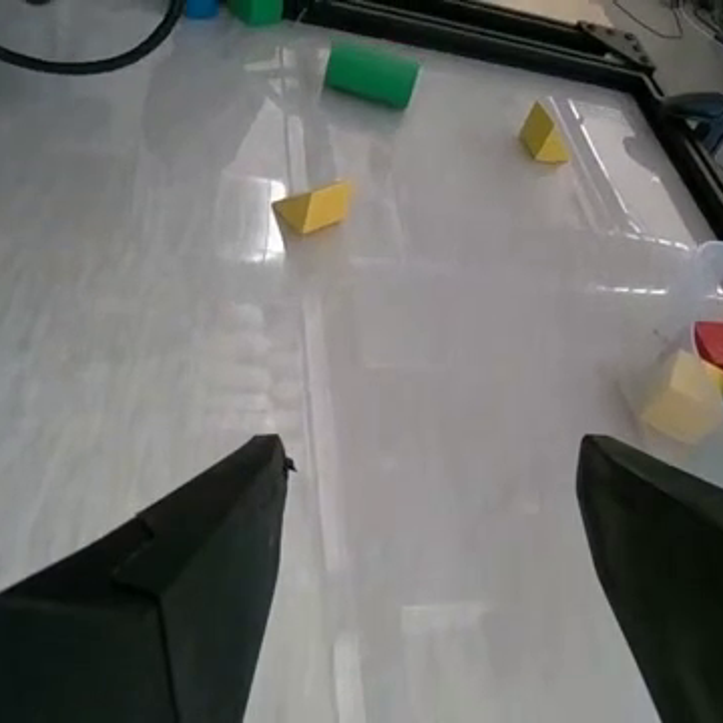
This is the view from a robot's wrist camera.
If you start at the large yellow cube at column 681, row 412 and move toward the green cylinder in the picture, do you go down or up?
A. up
B. down
A. up
Considering only horizontal position, should the large yellow cube at column 681, row 412 be moved right or left to be centred in the frame?
A. right
B. left
B. left
Locate the large yellow cube at column 681, row 412 first; is the green cylinder on its left or right side in the image?
A. left
B. right
A. left
Assess: does a 20 inches forward motion of the gripper take the fingertips past the large yellow cube at column 681, row 412?
A. No
B. Yes
B. Yes
moving the gripper 8 inches forward: do the fingertips end up short of the green cylinder?
A. No
B. Yes
B. Yes
